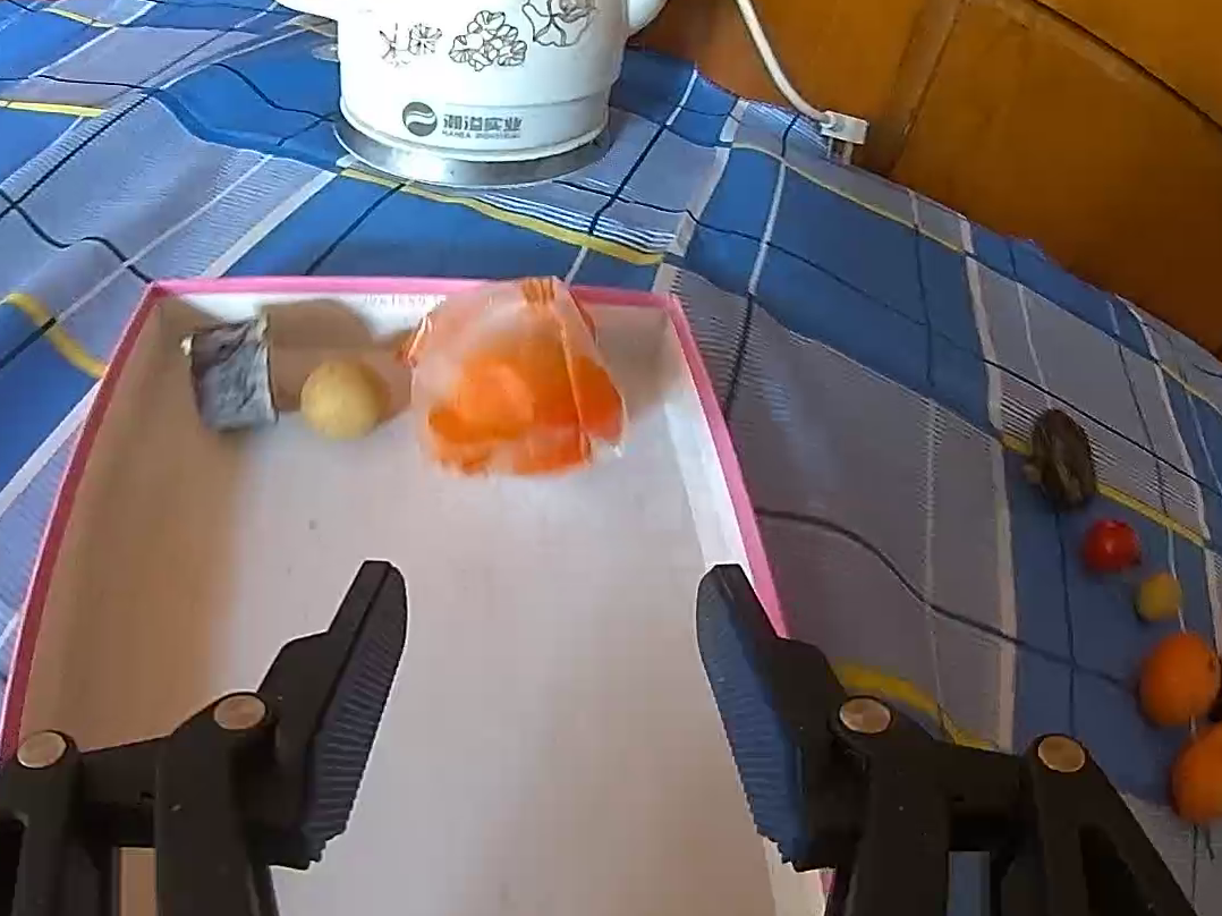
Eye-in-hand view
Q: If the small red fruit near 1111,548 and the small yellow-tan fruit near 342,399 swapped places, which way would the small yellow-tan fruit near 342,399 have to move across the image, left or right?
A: Right
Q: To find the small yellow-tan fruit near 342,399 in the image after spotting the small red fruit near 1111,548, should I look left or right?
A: Left
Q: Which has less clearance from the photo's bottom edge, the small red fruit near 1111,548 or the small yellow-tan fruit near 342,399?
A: The small red fruit
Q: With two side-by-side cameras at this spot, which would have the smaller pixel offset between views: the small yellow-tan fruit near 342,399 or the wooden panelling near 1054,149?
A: The wooden panelling
